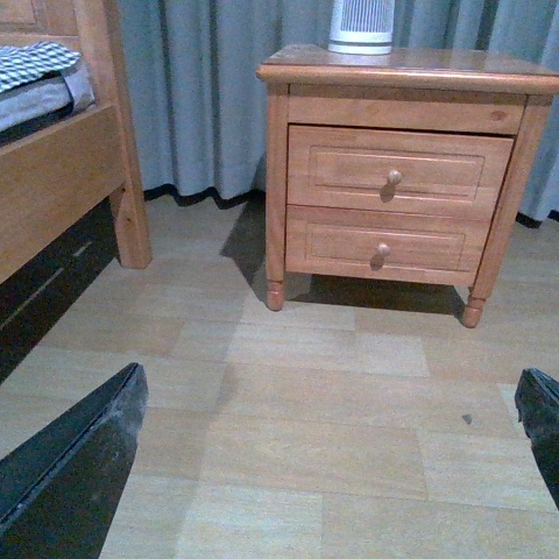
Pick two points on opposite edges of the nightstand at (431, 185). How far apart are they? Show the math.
Real size ≈ 42.8 cm
Edge pixels: (268, 171), (522, 193)
Size in the image = √((522 - 268)² + (193 - 171)²) = 255 px
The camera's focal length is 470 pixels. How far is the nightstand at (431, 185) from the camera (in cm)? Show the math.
Depth = focal length × real size / size in the image = 470 × 42.8 / 255 = 78.9 cm
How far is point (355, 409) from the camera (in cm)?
75.3
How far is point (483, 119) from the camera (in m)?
0.727
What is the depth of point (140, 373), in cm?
9.7
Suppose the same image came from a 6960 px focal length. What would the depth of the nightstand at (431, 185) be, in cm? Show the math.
Depth = focal length × real size / size in the image = 6960 × 42.8 / 255 = 1168.2 cm
